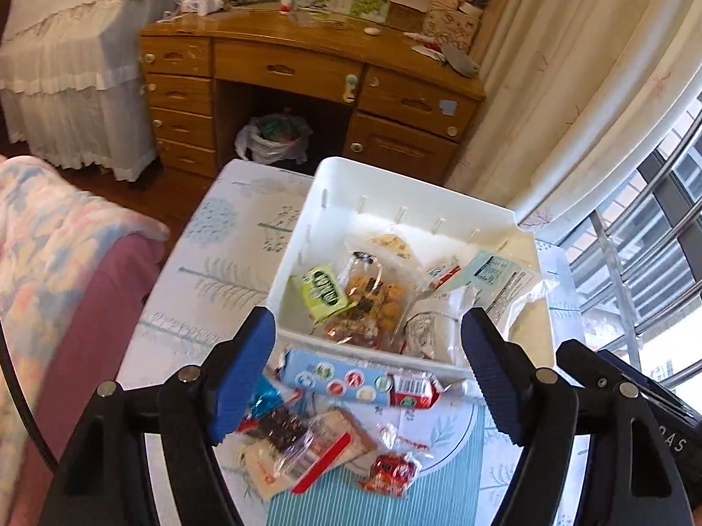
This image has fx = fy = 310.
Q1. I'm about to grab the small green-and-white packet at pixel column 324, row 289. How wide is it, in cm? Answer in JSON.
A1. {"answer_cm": 4.0}

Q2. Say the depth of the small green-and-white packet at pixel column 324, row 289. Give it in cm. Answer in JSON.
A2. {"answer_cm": 31.2}

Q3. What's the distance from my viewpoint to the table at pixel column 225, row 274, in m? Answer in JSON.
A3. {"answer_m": 0.355}

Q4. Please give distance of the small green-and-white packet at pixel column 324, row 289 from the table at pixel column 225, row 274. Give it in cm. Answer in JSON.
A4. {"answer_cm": 13.7}

